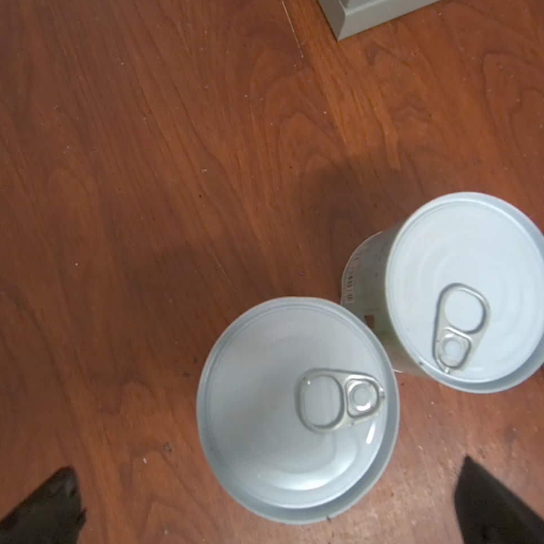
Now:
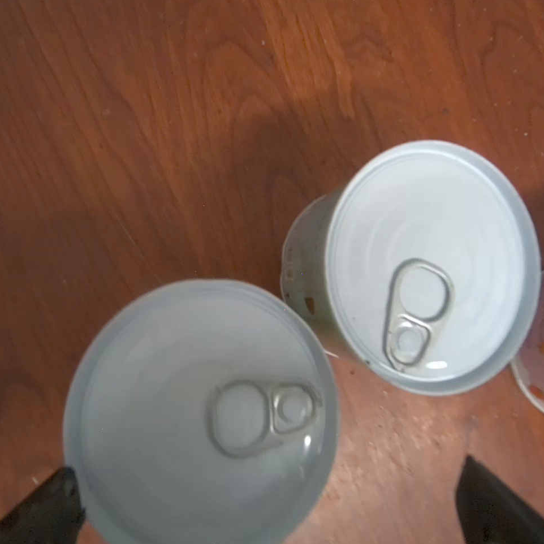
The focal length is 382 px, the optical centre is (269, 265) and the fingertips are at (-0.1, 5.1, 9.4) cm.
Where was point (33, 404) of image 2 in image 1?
[145, 397]
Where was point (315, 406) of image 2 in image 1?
[379, 396]
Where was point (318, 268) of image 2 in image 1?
[378, 291]
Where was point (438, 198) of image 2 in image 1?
[474, 236]
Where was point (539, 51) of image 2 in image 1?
out of view
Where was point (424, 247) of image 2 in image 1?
[464, 274]
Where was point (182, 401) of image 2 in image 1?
[277, 388]
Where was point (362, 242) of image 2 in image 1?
[413, 271]
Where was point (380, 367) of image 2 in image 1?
[430, 369]
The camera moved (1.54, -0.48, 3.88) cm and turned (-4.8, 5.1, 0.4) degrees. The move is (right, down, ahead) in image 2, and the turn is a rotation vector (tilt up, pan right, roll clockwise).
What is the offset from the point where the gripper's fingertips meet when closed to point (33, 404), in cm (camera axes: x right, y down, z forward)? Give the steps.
Same point in image 1: (145, 397)
Lens distortion: small
With the camera's turn undone = (145, 397) rotated by (4.8, -5.1, -0.4) degrees = (111, 367)
Parallax in x = 111 - 33 = 78 px
Pixels from centre = 111 - 269 = -158 px
Depth = (focal length * move right - pixels from centre * move ahead) / parallax = (382 * 1.54 - (-158) * 3.88) / 78 = (588.28 - (-613.04)) / 78 = 1201.32 / 78 = 15.4 cm
Right of the camera ~ -9.5 cm
Down from the camera ~ 5.2 cm
Offset = (right, down, depth) - fingertips = (-9.5, 5.2, 15.4) - (-0.1, 5.1, 9.4) = (-9.4, 0.1, 6.0) cm
Would closing now pinch that exact spot? no
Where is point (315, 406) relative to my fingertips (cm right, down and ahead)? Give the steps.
Same point in image 1: (379, 396)
Lens distortion: small
With the camera's turn undone = (379, 396) rotated by (4.8, -5.1, -0.4) degrees = (342, 358)
Parallax in y = 358 - 406 = -48 px
Pixels from centre = 358 - 265 = 93 px
Depth = (focal length * move down - pixels from centre * move ahead) / parallax = (382 * (-0.48) - 93 * 3.88) / (-48) = (-183.36 - 360.84) / (-48) = -544.2 / (-48) = 11.3 cm
Right of the camera ~ 1.3 cm
Down from the camera ~ 3.9 cm
Offset = (right, down, depth) - fingertips = (1.3, 3.9, 11.3) - (-0.1, 5.1, 9.4) = (1.4, -1.2, 1.9) cm
Would closing now pinch that exact spot? no
